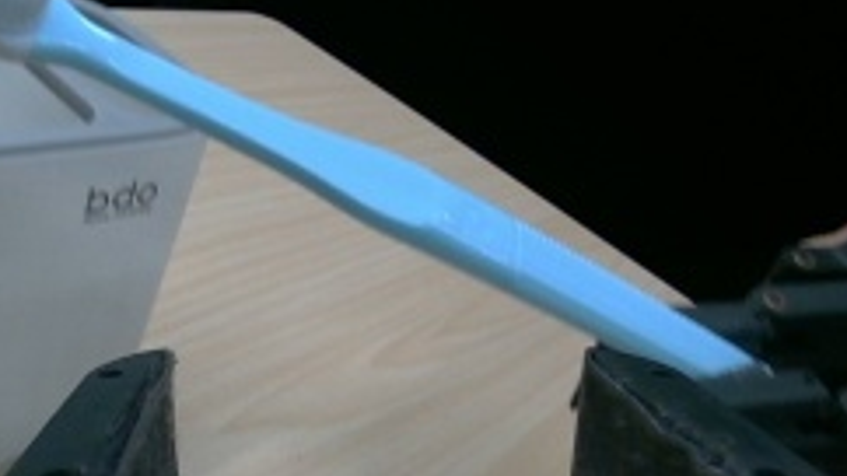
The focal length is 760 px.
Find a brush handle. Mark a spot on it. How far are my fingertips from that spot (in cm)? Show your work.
Where the fingertips would meet: at (383, 400), depth ≈ 11.4 cm
Brush handle: at (642, 334), depth ≈ 15.2 cm
Ahead = object depth − fingertip depth = 15.2 − 11.4 = 3.8 cm
Right of the fingertips ≈ 5.5 cm
Down from the fingertips ≈ -1.1 cm
Straight-line distance = √(ahead² + right² + down²) = √(3.8² + 5.5² + (-1.1)²) = 6.8 cm
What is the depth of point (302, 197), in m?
0.42
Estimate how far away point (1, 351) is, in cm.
18.5
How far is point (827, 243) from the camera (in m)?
0.20
